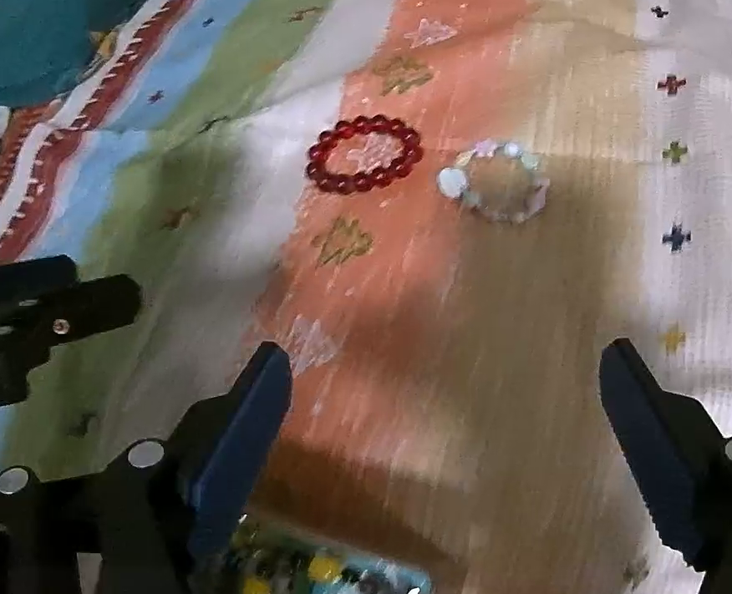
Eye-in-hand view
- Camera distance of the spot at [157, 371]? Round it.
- Along the camera's viewing axis, the spot at [157, 371] is 30 cm out.
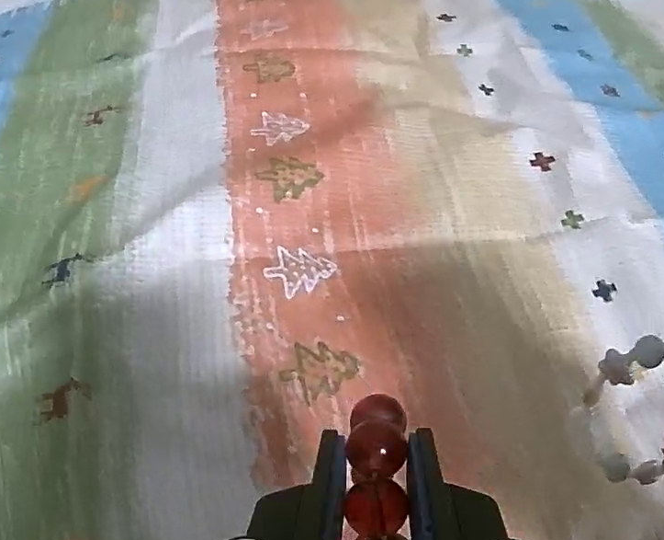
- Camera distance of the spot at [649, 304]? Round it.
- Along the camera's viewing axis, the spot at [649, 304] is 33 cm out.
